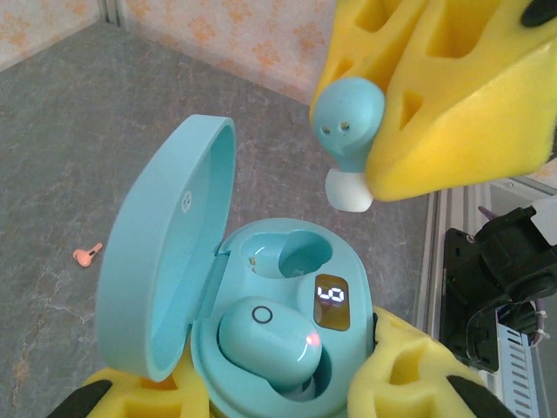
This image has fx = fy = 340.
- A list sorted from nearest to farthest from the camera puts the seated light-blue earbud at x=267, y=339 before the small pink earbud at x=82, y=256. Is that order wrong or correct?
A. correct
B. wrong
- A.
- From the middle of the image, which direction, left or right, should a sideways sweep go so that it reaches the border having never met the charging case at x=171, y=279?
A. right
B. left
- A.
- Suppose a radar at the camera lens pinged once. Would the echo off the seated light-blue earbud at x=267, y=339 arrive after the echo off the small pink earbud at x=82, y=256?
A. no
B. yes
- A.
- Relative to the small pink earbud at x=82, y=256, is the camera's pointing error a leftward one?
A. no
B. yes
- A.
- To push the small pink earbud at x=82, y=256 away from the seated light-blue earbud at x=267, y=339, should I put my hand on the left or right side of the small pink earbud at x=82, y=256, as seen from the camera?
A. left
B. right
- B.
